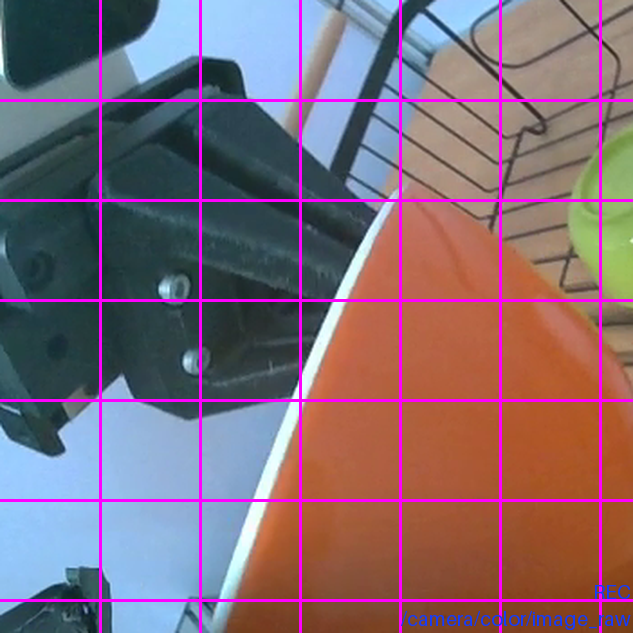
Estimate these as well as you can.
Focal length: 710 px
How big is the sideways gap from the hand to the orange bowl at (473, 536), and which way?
Seen from the wrist camera, the orange bowl at (473, 536) is offset from the fingertips by 7mm right.
